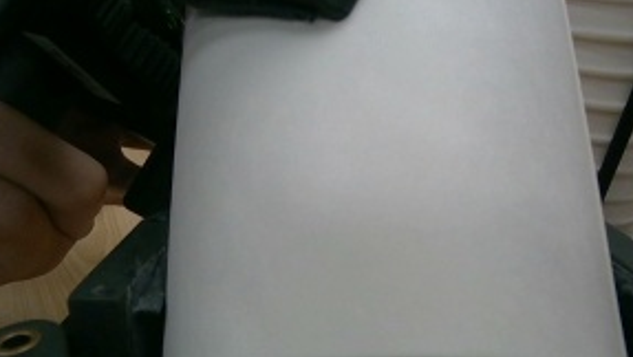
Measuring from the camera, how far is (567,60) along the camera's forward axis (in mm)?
71

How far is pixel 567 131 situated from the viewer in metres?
0.07

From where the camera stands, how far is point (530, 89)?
6.3 centimetres

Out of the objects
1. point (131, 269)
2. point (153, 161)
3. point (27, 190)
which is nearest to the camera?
point (131, 269)

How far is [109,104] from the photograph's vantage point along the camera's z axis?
0.14 meters

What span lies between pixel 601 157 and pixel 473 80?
193mm

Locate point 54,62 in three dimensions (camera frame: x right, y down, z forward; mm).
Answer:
(-68, -30, 126)

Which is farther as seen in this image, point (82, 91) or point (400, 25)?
point (82, 91)

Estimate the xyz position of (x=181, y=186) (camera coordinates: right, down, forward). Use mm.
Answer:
(-20, 1, 70)

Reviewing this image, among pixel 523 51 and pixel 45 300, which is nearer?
pixel 523 51

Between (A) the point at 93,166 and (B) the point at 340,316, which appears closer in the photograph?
(B) the point at 340,316

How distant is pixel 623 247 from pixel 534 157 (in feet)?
0.11

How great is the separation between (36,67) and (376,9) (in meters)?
0.10

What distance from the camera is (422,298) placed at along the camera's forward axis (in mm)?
51

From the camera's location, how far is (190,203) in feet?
0.22

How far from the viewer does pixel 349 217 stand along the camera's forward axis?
0.06 m

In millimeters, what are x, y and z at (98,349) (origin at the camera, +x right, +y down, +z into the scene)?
(-30, 24, 65)

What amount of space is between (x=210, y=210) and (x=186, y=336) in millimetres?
16

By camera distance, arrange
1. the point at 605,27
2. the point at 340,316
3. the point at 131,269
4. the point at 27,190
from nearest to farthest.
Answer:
the point at 340,316
the point at 131,269
the point at 27,190
the point at 605,27

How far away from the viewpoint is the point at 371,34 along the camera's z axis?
0.06 metres

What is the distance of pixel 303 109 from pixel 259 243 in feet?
0.06

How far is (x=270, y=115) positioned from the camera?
0.06m

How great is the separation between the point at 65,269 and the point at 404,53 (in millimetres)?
236
